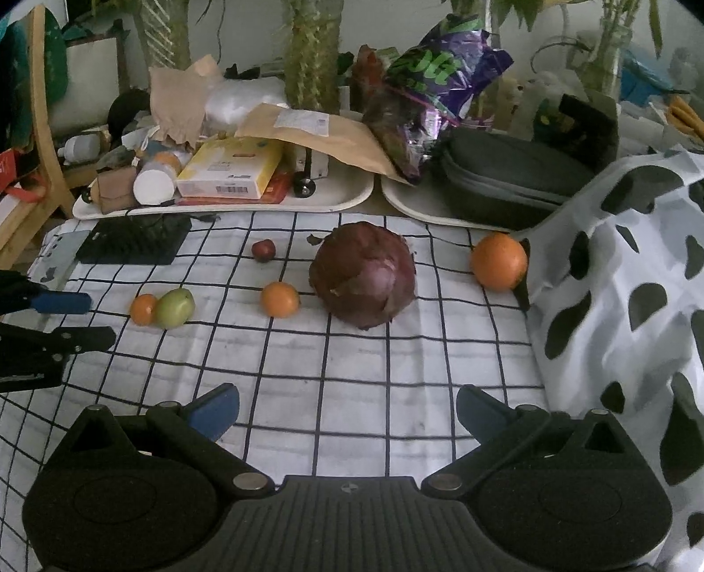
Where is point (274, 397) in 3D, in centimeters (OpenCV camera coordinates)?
(-5.4, 7.7, 21.8)

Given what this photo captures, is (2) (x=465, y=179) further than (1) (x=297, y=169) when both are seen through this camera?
No

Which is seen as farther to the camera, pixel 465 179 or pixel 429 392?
pixel 465 179

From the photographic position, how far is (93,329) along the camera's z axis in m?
0.181

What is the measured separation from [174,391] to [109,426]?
0.578 ft

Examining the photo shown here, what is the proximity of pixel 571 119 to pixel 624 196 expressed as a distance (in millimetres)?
209

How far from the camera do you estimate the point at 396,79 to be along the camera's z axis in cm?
32.3

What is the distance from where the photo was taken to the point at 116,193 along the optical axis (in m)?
0.321

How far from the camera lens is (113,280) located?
0.928 ft

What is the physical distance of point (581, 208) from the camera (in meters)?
0.245

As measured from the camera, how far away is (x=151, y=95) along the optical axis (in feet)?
0.980

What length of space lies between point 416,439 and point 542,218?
0.244 metres

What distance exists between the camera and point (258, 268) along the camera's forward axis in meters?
0.296

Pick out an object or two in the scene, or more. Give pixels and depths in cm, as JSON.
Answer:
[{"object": "oranges", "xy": [142, 309], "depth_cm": 24.0}, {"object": "green fruit", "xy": [175, 308], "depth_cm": 23.8}, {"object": "cow-print cloth", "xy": [628, 281], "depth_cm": 20.0}, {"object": "cabbage", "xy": [363, 274], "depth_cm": 21.3}]

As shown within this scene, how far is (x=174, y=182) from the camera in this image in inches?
13.26

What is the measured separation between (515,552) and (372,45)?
91.6 centimetres

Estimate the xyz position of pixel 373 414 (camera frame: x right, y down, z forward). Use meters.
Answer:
(0.015, 0.086, 0.213)

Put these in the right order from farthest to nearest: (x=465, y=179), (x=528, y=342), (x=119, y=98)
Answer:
(x=119, y=98) → (x=465, y=179) → (x=528, y=342)
